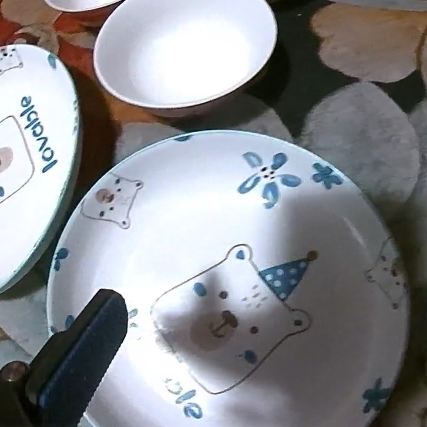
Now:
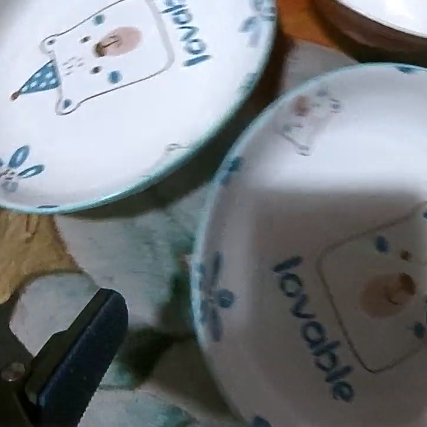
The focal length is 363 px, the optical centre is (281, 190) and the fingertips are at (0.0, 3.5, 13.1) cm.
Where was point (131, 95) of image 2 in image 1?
[13, 204]
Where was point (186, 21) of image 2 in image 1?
[40, 133]
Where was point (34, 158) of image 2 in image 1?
out of view
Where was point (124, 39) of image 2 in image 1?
[3, 158]
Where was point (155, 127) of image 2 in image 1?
[29, 227]
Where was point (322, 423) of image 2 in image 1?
out of view
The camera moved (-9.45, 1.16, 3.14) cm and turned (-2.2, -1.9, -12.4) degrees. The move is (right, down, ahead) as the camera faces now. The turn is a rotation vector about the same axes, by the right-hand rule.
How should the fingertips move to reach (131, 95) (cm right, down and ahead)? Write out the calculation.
Match in image 1: (13, 204)
Lens distortion: too large to triangulate
Depth ≈ 16.8 cm
Right of the camera ≈ -7.6 cm
Down from the camera ≈ -4.8 cm
Offset = (right, down, depth) - fingertips = (-7.6, -4.8, 16.8) - (0.0, 3.5, 13.1) = (-7.6, -8.3, 3.7) cm
If I closed now, would that point be between the fingertips? no
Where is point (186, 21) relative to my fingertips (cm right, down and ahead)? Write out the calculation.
Match in image 1: (40, 133)
Lens distortion: too large to triangulate
Depth ≈ 18.1 cm
Right of the camera ≈ -5.3 cm
Down from the camera ≈ -9.4 cm
Offset = (right, down, depth) - fingertips = (-5.3, -9.4, 18.1) - (0.0, 3.5, 13.1) = (-5.3, -12.9, 5.0) cm
If I closed now, would that point be between the fingertips? no
